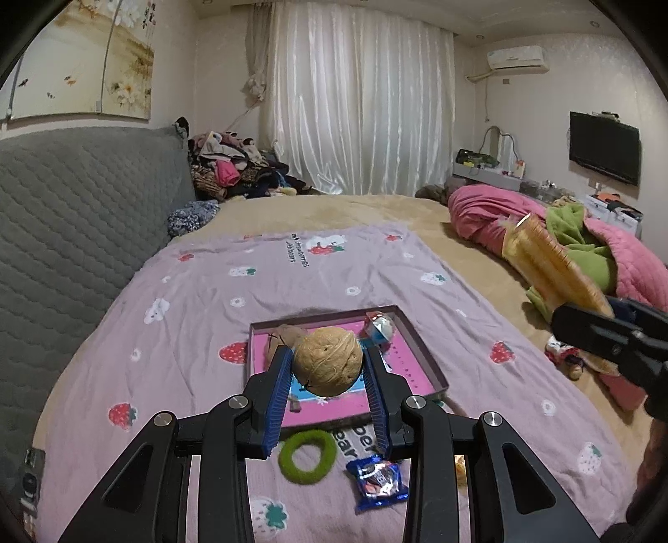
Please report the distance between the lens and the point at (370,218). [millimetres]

Around 1191 millimetres.

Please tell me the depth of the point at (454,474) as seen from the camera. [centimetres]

Approximately 4.7 centimetres.

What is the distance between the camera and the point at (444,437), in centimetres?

The point at (444,437) sits about 6.1 centimetres away.

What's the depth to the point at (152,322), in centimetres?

Roughly 49.4 centimetres from the viewpoint.

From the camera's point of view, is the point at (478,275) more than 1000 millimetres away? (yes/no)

No.

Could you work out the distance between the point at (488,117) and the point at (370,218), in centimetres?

That's roughly 285.1 centimetres.

